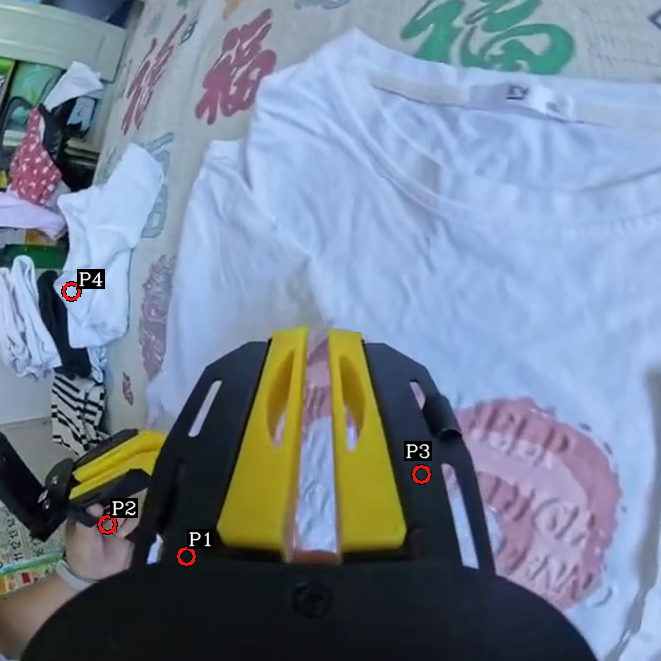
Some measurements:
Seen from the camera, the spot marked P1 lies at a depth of five centimetres.
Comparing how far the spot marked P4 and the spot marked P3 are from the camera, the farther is the spot marked P4.
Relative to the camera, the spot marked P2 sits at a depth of twenty-two centimetres.
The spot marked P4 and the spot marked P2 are thirty centimetres apart.
